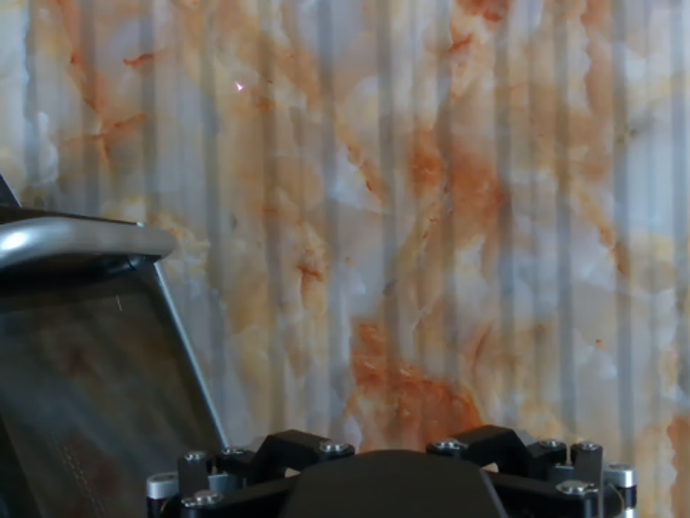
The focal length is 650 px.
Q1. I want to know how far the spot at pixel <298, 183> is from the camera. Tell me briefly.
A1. Roughly 0.452 meters from the viewpoint.

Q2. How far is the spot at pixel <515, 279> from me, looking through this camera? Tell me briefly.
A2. 0.444 meters or so.

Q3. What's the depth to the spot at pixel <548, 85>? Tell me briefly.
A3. The depth is 0.441 meters.

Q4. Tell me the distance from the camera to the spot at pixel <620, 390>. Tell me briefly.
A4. Roughly 0.440 meters.

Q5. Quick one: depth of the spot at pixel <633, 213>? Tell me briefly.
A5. It's 0.438 meters away.

